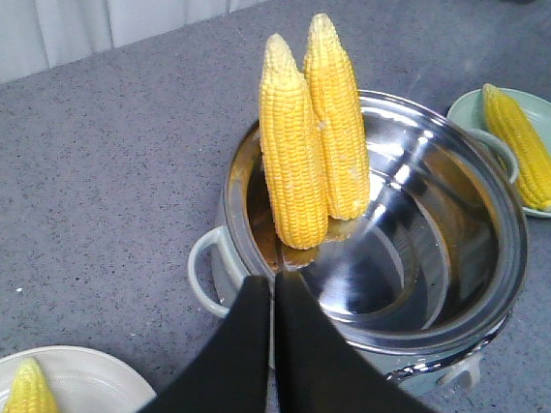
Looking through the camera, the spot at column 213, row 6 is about 0.669 m away.
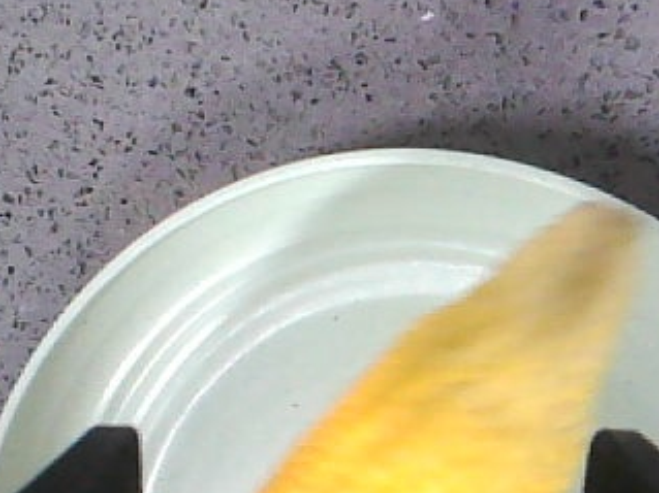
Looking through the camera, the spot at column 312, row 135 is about 0.246 m away.
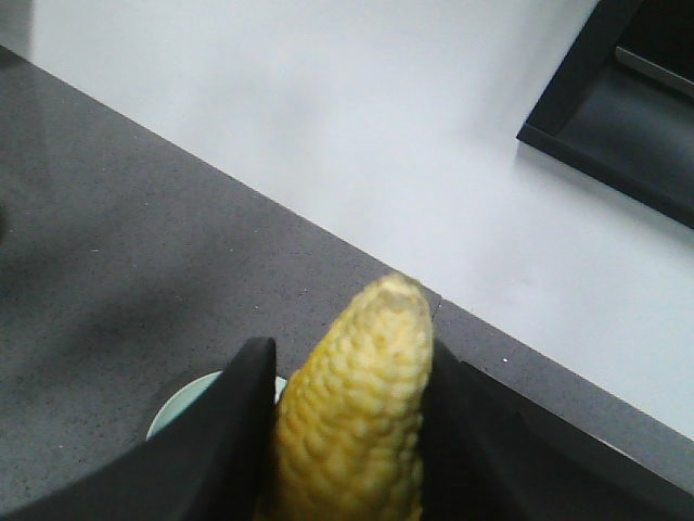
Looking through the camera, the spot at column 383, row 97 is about 0.732 m away.
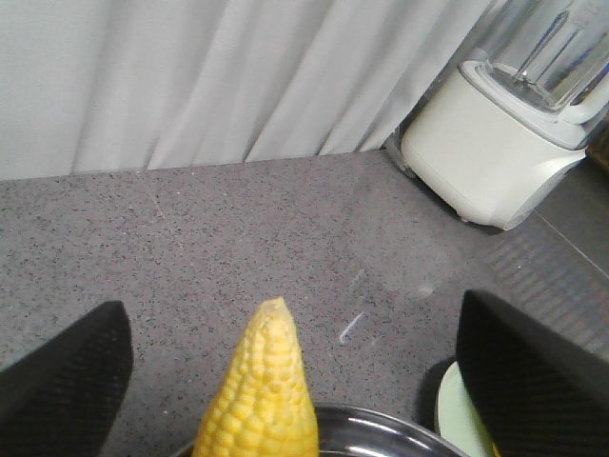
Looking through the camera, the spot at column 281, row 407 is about 0.143 m away.
